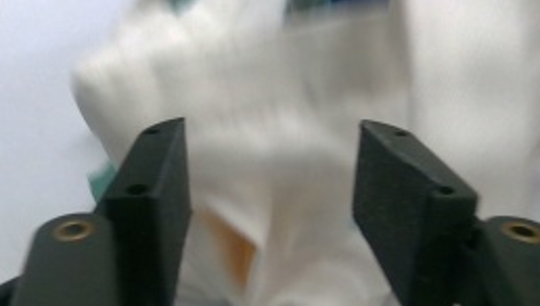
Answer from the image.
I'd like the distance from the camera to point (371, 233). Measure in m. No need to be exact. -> Depth: 0.10 meters.
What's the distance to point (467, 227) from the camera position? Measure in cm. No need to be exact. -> The camera is 8 centimeters from point (467, 227).
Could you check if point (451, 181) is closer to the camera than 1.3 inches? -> no
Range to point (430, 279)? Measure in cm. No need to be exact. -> About 8 centimeters.
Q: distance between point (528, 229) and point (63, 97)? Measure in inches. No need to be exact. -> ~11 inches
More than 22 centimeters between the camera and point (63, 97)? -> yes
